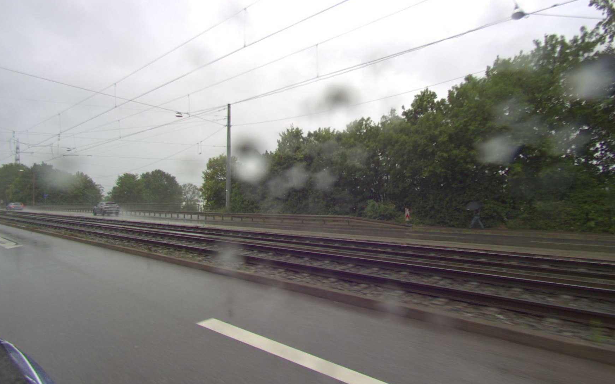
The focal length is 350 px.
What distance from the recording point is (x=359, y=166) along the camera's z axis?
90.6 feet

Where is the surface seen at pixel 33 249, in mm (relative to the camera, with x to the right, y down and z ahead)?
(-8662, 1764, 11204)

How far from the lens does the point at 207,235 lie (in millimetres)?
14682

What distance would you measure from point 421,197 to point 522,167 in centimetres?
659

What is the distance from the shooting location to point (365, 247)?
31.5 feet

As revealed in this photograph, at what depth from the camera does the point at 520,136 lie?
67.6 feet

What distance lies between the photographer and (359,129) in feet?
103

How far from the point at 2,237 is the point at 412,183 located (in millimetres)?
25087

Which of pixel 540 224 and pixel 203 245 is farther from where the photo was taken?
pixel 540 224

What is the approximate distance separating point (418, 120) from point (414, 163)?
372 centimetres

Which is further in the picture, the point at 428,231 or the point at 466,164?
the point at 466,164

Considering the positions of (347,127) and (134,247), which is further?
(347,127)

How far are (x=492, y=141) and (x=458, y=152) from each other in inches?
80.2

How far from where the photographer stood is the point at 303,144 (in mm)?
32993

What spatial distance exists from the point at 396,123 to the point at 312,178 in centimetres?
826

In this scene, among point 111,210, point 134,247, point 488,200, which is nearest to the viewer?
point 134,247

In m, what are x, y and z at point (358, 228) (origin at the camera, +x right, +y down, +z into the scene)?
(3.38, 2.34, 23.08)

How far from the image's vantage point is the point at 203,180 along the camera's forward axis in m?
45.5

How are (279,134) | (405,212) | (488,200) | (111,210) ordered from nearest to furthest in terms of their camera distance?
(488,200)
(405,212)
(279,134)
(111,210)

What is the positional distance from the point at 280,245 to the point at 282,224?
647 inches

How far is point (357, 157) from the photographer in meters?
28.7

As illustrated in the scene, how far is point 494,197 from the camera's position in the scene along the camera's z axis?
22.3m

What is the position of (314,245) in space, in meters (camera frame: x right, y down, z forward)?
(0.22, 1.58, 10.75)
